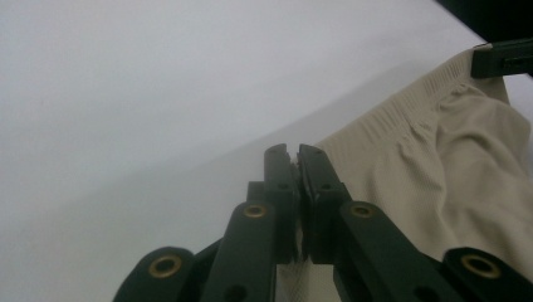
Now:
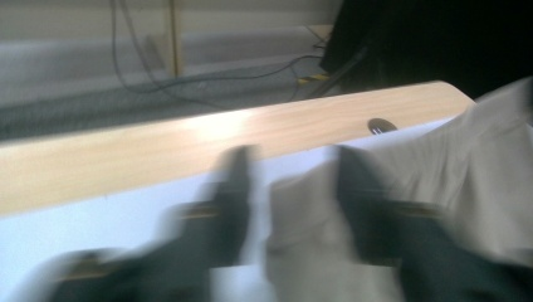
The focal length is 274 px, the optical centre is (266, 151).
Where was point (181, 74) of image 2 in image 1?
out of view
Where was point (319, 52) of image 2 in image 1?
out of view
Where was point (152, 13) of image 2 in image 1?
out of view
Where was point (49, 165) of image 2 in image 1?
out of view
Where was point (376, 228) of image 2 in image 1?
on the gripper
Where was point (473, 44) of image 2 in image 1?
out of view
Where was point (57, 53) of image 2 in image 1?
out of view
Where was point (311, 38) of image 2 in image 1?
out of view
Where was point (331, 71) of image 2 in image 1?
out of view
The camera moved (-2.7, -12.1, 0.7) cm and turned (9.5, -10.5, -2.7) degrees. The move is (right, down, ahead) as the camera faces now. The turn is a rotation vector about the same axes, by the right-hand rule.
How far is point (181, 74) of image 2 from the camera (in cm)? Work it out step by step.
Same point in image 1: out of view, so can't triangulate
Depth by eye ≈ 147.7 cm
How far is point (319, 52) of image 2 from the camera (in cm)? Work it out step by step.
Same point in image 1: out of view, so can't triangulate
Depth by eye ≈ 189.8 cm
